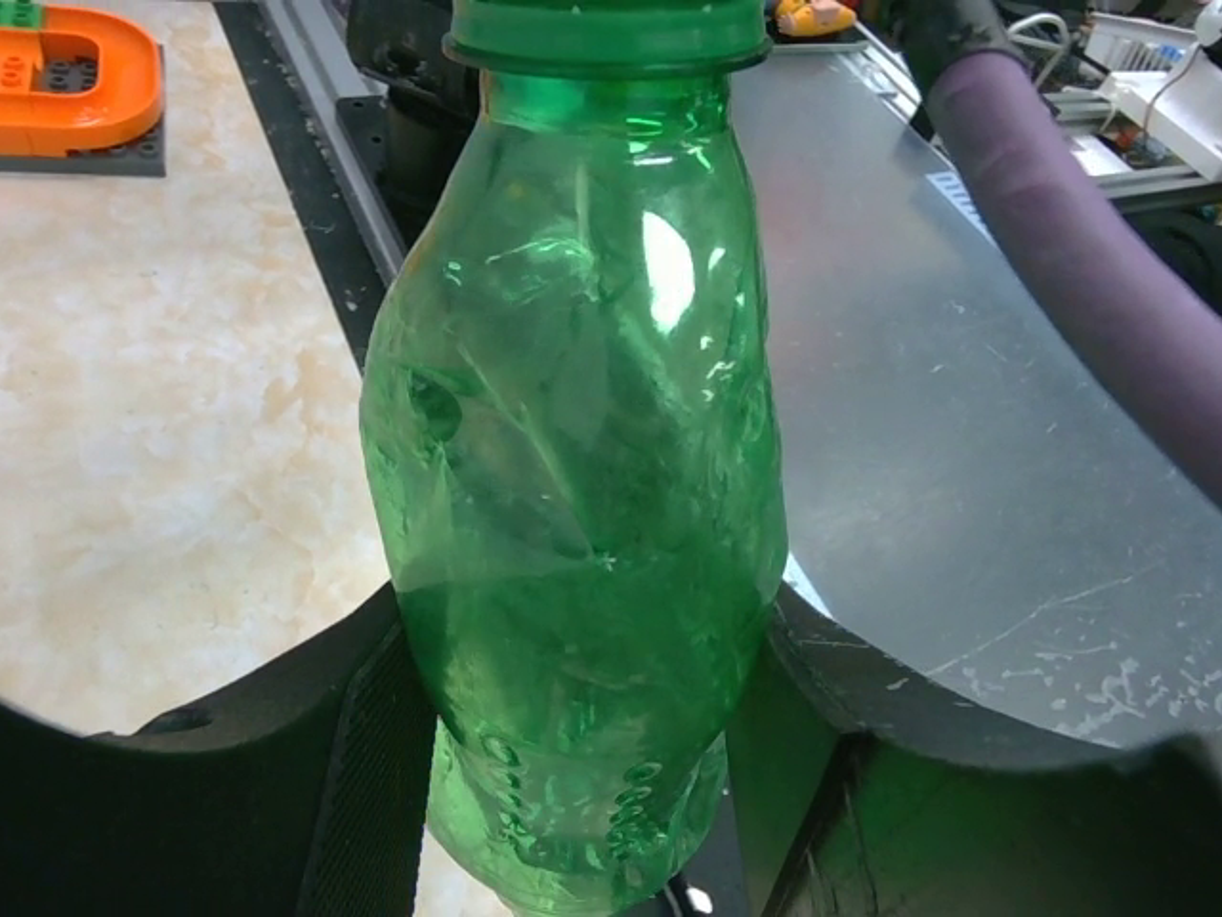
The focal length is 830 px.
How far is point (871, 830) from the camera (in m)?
0.07
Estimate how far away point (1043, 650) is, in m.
0.42
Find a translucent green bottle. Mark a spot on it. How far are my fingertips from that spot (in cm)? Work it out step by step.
Where the fingertips would meet: at (586, 566), depth ≈ 14.9 cm
Translucent green bottle: at (585, 459), depth ≈ 8.8 cm
Forward = object depth - fingertip depth = 8.8 - 14.9 = -6.1 cm
Right of the fingertips ≈ 0.0 cm
Down from the fingertips ≈ -1.9 cm
Distance = √(forward² + right² + down²) = √((-6.1)² + 0.0² + (-1.9)²) = 6.4 cm
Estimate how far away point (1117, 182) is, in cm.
73.9
